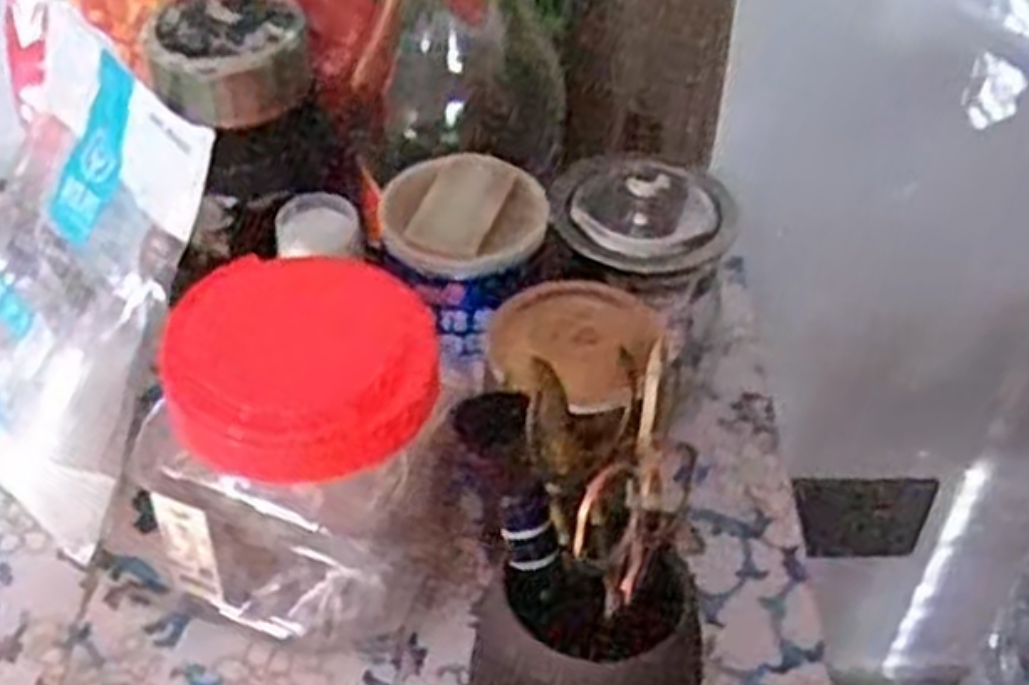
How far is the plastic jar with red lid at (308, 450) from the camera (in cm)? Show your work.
Endpoints: (288, 258), (288, 642)
True span ≈ 14.5 cm
Span in the image = 642 - 258 = 384 px
Focal length ≈ 1320 px
Depth = focal length · true span / span in the image = 1320 · 14.5 / 384 = 49.8 cm
